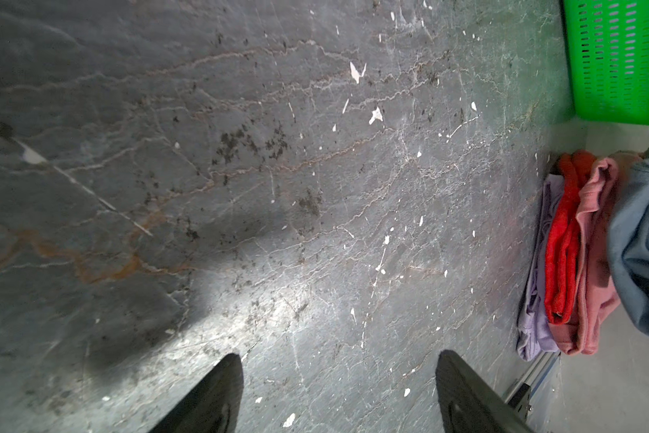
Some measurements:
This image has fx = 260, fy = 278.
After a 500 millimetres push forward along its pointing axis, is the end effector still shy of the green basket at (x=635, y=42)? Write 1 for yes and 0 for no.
0
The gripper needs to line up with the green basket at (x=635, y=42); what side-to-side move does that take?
right 0.308 metres
